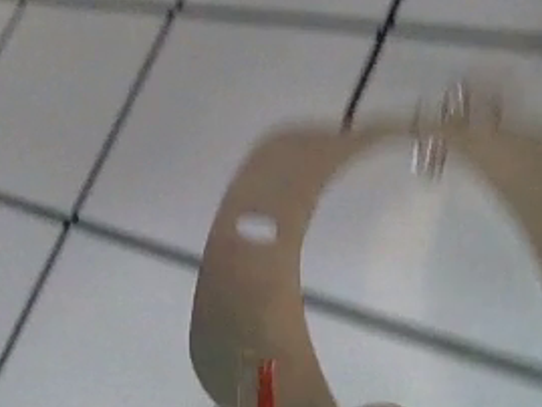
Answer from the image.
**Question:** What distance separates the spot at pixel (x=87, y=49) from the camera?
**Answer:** ~13.9 in

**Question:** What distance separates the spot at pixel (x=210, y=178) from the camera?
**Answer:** ~11.4 in

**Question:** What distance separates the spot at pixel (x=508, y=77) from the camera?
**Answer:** ~9.9 in

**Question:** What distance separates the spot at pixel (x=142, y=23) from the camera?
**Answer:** ~13.5 in

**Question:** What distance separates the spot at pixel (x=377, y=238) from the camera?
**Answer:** ~9.8 in

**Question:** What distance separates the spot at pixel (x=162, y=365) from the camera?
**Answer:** ~10.5 in

